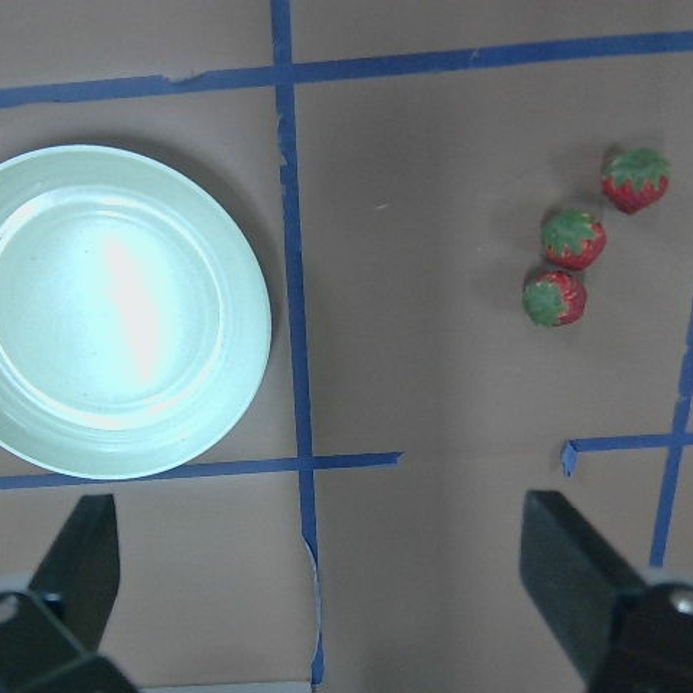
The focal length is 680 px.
Q: Check whether the strawberry @ <635, 179> lies right of the TCP. Return a boolean.
A: True
Q: I need the offset from my fingertips to the plate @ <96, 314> along my own left/right, up/down and forward/back axes.
A: 0.119 m left / 0.007 m up / 0.241 m forward
Q: Vertically, in the gripper's view, how far is the strawberry @ <635, 179> from the jaws' center line?
A: 0.082 m up
Q: What distance along the pointing axis separates the jaws from the strawberry @ <635, 179>?
A: 0.212 m
